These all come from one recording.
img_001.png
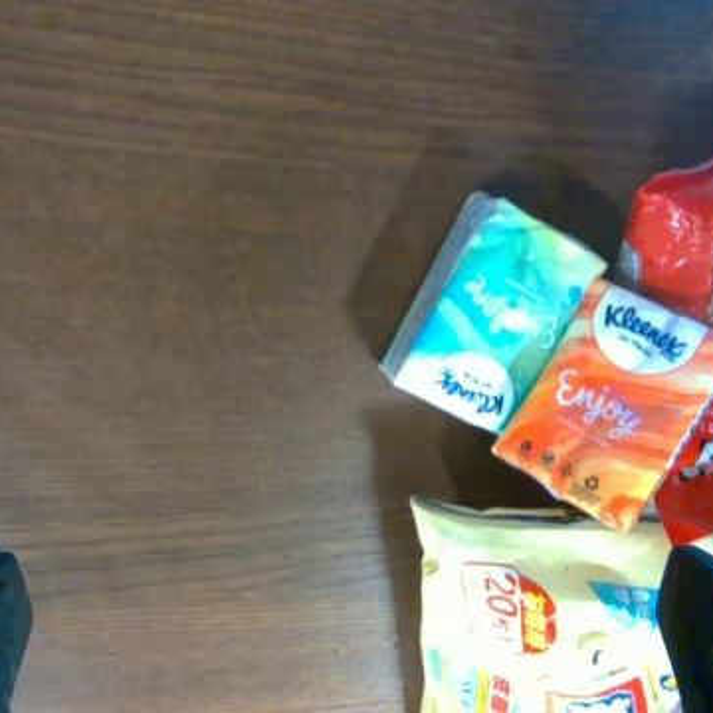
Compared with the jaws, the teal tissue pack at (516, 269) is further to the right in the image.
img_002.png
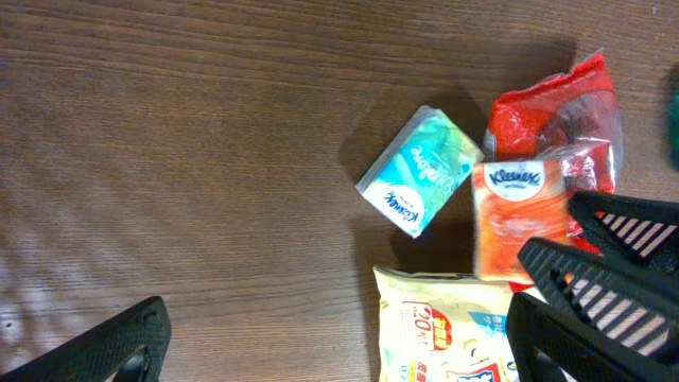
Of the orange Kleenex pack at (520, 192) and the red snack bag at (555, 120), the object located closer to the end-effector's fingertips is the orange Kleenex pack.
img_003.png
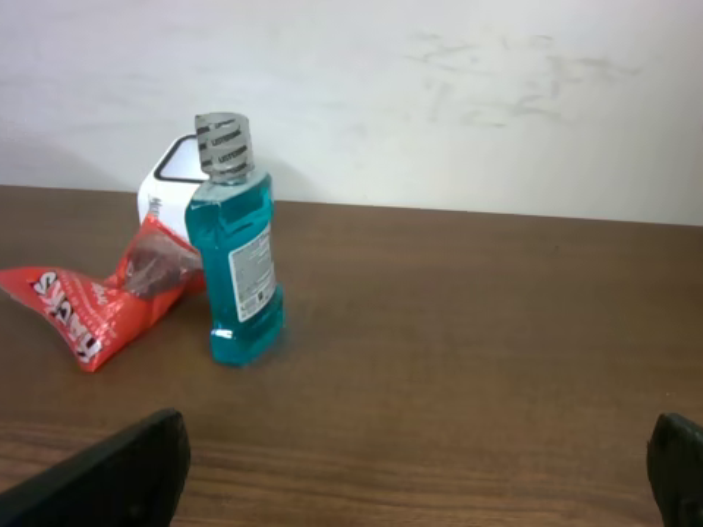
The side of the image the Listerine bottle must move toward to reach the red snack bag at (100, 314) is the left.
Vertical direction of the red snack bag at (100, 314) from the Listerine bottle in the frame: down
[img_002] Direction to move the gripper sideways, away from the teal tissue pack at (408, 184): left.
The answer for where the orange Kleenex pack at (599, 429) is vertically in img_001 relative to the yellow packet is up.
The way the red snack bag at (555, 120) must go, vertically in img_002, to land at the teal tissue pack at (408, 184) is down.
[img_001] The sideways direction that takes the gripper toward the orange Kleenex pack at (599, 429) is right.
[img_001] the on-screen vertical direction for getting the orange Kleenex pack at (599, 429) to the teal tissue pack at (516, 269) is up
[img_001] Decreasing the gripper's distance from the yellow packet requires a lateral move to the right.
